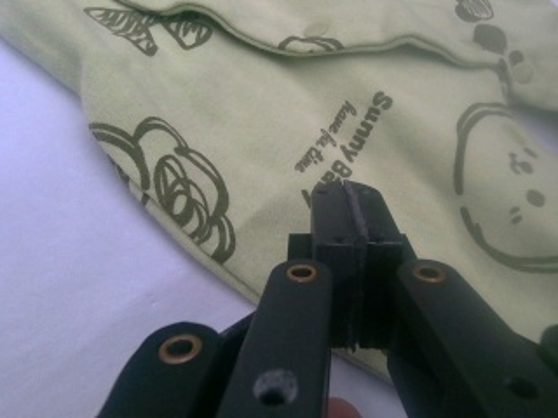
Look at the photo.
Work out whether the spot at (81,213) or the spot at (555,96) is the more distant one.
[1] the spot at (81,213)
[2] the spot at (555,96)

[2]

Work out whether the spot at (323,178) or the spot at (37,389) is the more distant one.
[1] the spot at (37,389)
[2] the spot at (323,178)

[2]

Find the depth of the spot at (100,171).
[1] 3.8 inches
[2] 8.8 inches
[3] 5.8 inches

[1]

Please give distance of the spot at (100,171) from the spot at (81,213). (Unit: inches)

0.5 inches.

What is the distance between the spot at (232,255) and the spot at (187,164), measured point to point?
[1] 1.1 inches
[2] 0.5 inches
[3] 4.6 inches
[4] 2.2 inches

[1]

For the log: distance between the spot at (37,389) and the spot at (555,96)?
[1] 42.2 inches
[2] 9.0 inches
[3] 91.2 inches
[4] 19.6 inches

[2]

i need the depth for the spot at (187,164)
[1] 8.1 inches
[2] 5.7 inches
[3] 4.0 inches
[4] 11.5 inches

[3]

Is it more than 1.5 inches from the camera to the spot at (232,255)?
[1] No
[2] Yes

[2]

